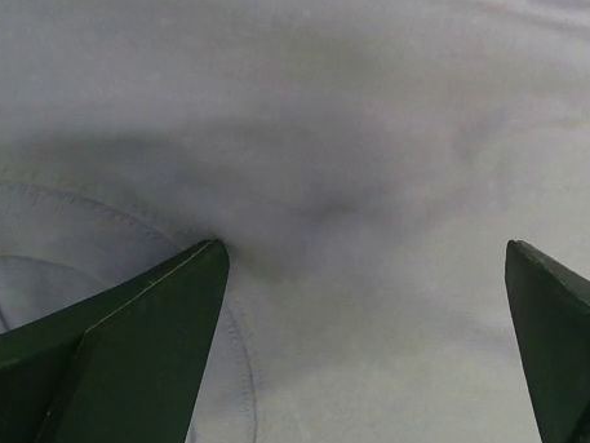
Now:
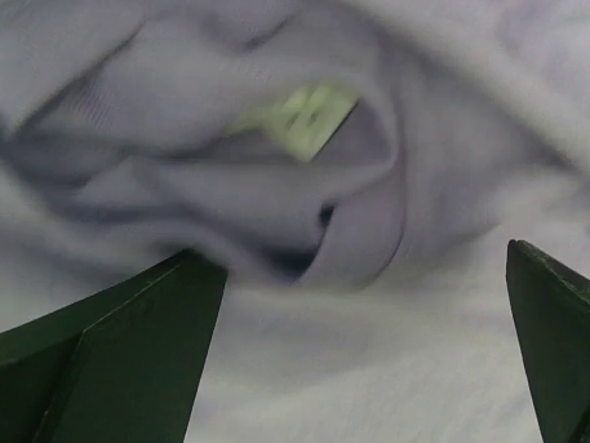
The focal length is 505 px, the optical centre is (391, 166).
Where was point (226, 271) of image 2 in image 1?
on the gripper
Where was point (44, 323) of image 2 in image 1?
on the gripper
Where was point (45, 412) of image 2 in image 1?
on the gripper
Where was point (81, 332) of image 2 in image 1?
on the gripper
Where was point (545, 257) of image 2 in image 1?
on the gripper
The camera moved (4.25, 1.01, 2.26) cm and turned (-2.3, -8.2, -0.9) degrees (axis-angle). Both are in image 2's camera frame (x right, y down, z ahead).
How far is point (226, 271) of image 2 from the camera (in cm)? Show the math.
Match in image 1: it moves with the camera, so can't triangulate
Depth: about 14.9 cm
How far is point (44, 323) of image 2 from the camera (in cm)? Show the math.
Match in image 1: it moves with the camera, so can't triangulate
Depth: about 8.5 cm
